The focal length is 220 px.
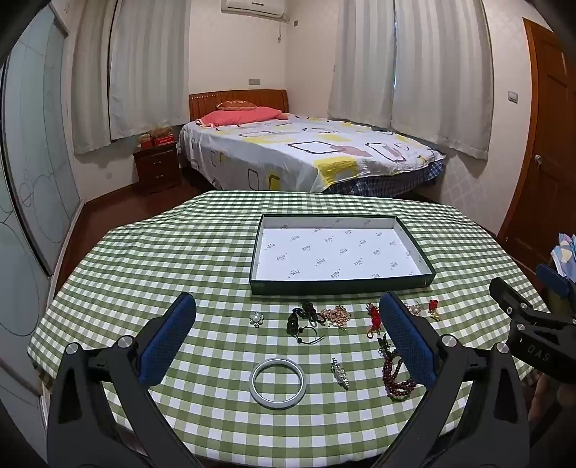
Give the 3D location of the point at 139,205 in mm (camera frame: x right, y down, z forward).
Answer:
(-1383, -247, 1718)

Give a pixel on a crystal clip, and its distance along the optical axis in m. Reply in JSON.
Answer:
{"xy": [340, 373], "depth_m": 0.233}

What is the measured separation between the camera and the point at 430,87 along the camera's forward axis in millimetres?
1195

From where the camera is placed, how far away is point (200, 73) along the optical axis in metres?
1.925

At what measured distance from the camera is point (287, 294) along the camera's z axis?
0.347 metres

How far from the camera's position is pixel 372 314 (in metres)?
0.306

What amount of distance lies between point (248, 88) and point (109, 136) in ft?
5.809

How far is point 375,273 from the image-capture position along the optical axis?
38.7 centimetres

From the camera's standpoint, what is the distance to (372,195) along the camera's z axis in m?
0.989

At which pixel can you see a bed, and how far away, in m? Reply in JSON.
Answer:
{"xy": [306, 155], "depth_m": 0.811}

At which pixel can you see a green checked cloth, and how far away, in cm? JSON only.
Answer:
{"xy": [180, 252], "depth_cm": 43.4}

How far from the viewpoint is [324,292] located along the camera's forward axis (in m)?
0.344

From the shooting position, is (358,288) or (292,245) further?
(292,245)

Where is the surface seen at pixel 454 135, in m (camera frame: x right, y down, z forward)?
(1.305, -0.756, 1.255)

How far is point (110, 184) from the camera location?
1825mm

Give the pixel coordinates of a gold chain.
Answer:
(337,317)

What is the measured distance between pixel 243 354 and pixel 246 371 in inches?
1.06

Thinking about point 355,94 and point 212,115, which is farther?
point 212,115

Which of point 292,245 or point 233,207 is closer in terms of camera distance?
point 292,245

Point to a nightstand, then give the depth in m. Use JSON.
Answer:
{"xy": [157, 167], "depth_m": 1.843}

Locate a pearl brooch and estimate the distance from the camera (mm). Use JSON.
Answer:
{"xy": [256, 319], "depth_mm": 304}

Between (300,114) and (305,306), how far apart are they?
9.319ft

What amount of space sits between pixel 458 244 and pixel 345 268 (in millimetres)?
351
